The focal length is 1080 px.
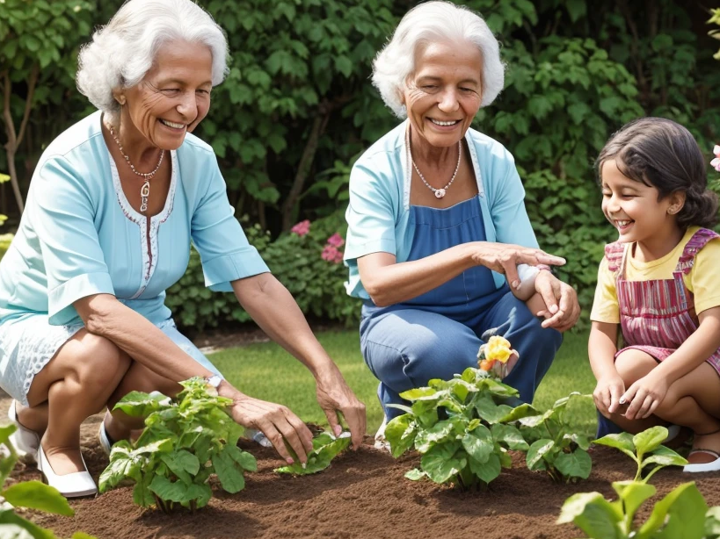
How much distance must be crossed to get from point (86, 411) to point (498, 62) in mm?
1728

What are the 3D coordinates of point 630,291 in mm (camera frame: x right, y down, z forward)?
(838, 67, 3326)

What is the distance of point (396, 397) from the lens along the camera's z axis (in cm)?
382

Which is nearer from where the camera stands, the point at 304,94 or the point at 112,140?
the point at 112,140

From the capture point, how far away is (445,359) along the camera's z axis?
3.44 m

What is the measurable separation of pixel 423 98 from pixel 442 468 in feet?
4.16

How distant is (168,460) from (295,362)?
2.93 m

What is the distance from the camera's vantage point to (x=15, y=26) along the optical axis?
622 centimetres

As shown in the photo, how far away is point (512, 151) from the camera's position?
22.7 feet

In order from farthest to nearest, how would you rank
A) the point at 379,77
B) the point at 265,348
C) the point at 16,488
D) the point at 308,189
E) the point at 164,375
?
1. the point at 308,189
2. the point at 265,348
3. the point at 379,77
4. the point at 164,375
5. the point at 16,488

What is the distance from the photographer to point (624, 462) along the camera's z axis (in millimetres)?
3262

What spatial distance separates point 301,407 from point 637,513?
2132 millimetres

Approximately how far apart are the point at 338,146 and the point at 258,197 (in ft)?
2.43

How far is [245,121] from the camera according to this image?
22.4 ft

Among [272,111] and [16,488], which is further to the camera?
[272,111]

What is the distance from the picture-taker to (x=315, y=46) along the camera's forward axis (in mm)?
6907

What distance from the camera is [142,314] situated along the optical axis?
3.67m

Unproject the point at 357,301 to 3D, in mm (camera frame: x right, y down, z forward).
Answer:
(-16, 194, 6498)

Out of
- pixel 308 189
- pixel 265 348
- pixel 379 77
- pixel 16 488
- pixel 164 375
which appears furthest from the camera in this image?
pixel 308 189

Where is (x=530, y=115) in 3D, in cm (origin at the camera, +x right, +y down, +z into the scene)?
(108, -98, 683)

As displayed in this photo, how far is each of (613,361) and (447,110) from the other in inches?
37.2

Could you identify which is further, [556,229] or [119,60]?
[556,229]

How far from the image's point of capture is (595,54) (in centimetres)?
698
